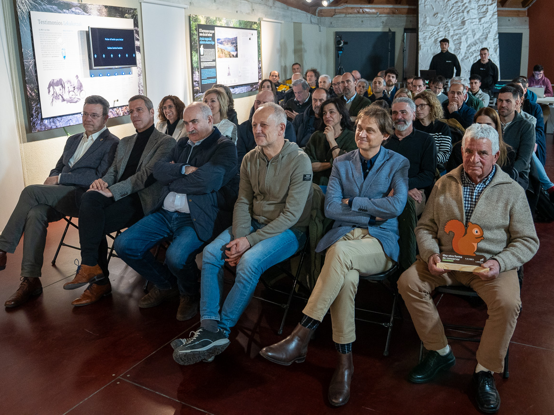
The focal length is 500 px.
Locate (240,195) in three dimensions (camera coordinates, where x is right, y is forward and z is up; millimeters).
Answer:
(-219, 2951, 74)

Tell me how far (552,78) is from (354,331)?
12678 millimetres

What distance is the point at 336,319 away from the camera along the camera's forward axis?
236cm

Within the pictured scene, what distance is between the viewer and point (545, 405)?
7.10 feet

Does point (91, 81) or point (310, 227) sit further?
point (91, 81)

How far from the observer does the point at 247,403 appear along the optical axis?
223cm

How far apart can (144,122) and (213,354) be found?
71.9 inches

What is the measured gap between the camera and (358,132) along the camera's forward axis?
2.73m

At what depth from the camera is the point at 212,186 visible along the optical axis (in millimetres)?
3034

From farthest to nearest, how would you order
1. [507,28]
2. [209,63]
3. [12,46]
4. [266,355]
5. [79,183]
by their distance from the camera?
[507,28]
[209,63]
[12,46]
[79,183]
[266,355]

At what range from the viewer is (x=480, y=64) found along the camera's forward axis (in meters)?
10.5

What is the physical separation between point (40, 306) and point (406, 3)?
45.4 feet

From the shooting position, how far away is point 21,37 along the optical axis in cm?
455

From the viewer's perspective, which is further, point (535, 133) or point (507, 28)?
point (507, 28)

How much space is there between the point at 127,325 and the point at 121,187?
928 millimetres

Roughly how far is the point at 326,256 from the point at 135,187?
153 cm

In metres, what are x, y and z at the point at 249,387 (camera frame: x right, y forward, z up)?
(-0.13, 2.34, -0.85)

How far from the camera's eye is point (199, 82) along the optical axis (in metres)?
7.96

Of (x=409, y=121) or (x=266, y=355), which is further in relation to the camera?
(x=409, y=121)

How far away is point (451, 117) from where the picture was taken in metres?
5.18

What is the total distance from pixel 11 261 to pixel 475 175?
3.54m

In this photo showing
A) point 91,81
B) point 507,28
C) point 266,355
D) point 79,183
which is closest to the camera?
point 266,355

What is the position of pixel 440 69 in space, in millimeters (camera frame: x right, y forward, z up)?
(3841, 11749, 3262)
